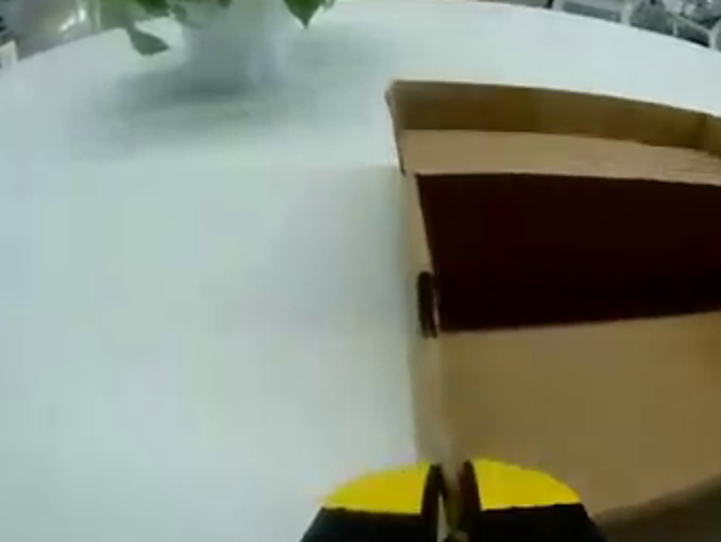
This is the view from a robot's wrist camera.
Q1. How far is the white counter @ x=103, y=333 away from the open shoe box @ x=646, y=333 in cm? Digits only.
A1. 33.6

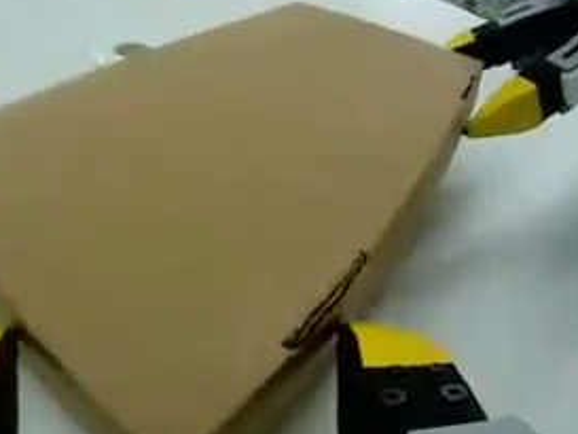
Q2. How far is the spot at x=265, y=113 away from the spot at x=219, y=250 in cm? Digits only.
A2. 7.6

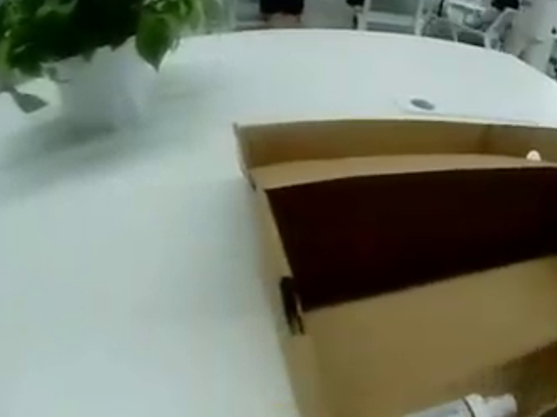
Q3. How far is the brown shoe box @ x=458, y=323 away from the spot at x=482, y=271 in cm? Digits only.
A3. 6.1

